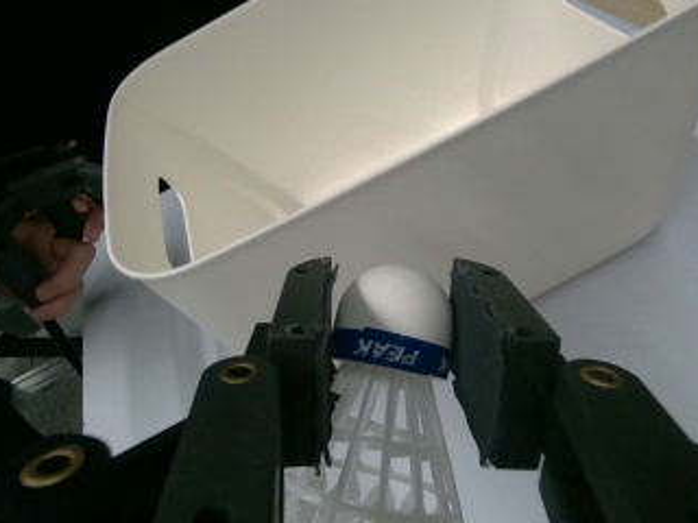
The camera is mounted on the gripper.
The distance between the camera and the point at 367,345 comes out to three inches.
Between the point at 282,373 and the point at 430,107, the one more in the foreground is the point at 282,373.
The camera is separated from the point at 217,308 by seven inches.
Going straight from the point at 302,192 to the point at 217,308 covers eight inches.
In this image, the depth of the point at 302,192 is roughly fourteen inches.
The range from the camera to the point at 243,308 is seven inches.
